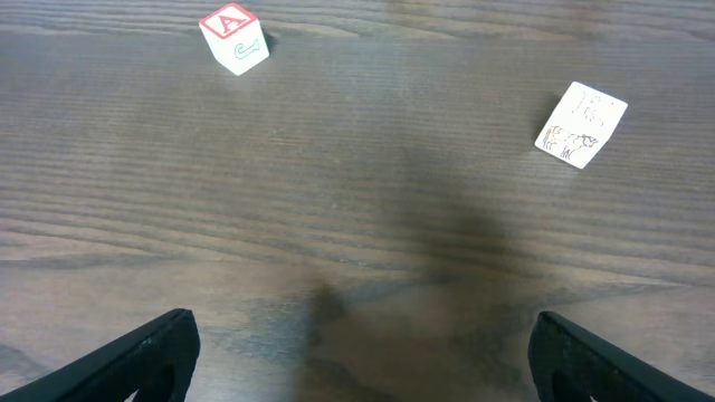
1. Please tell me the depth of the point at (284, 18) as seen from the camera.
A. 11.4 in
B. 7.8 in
A.
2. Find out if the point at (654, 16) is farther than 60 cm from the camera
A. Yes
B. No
B.
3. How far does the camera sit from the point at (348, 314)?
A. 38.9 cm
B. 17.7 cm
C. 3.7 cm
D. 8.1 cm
B.
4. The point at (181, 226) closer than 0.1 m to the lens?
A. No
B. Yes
A.
